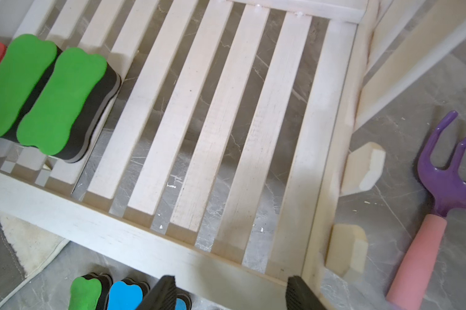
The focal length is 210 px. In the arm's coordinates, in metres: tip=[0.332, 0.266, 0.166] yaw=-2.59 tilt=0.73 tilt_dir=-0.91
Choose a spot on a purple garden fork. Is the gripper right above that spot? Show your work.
Purple garden fork: at (449, 188)
Where the gripper would land: (231, 279)
Error right in the image ≈ 0.236 m
Error up in the image ≈ 0.067 m
Image right, in the arm's axes = (cos(yaw), sin(yaw)) = (cos(-2.59), sin(-2.59)) = (-0.852, -0.524)
Image up, in the arm's axes = (-sin(yaw), cos(yaw)) = (0.524, -0.852)
Move = error right × image right + error up × image up = 0.236 × (-0.852, -0.524) + 0.067 × (0.524, -0.852) = (-0.166, -0.181) m
Goal = tip + move = (0.332, 0.266) + (-0.166, -0.181) = (0.166, 0.085) m
Distance to move = √((-0.166)² + (-0.181)²) = 0.246 m
Lined up (within 0.02 m)? 0.246 ≥ 0.02, so no
